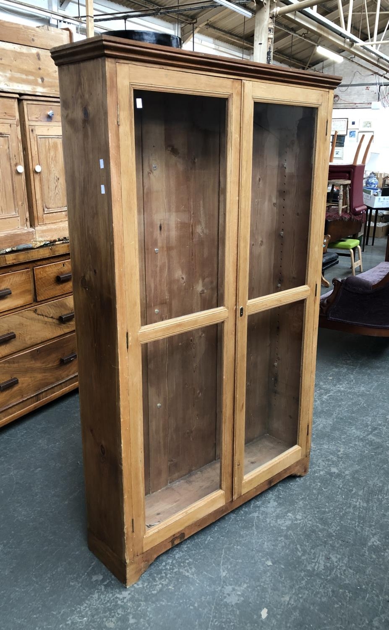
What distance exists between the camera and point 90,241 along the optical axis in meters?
1.62

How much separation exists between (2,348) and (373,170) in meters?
12.5

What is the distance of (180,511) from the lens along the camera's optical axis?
77.1 inches

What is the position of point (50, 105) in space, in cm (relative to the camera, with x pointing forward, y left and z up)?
(282, 82, 120)

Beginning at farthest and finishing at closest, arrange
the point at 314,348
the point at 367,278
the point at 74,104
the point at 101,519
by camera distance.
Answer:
the point at 367,278
the point at 314,348
the point at 101,519
the point at 74,104

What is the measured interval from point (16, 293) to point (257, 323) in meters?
1.34

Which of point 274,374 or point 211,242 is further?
point 274,374

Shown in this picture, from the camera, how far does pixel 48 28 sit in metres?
2.81

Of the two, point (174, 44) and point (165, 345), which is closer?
point (174, 44)

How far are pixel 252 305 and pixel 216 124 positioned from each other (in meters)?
0.70

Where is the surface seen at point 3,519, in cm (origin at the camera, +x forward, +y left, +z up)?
(213, 82, -88)

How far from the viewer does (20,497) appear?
7.46 ft

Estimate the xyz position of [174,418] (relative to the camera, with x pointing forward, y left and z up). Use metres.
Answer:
(2.16, 0.09, -0.45)

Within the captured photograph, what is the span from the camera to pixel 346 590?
70.1 inches

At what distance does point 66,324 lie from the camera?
3053 millimetres

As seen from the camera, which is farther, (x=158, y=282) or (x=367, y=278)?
(x=367, y=278)

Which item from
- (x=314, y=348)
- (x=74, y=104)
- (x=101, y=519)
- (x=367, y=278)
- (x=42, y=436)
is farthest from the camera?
(x=367, y=278)

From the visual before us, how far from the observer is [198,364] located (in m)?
2.13

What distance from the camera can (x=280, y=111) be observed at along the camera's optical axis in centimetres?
199

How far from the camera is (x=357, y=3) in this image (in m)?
12.3

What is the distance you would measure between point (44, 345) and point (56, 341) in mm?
86

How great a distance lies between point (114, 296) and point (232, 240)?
0.53 meters

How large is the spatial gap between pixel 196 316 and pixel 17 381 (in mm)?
1448
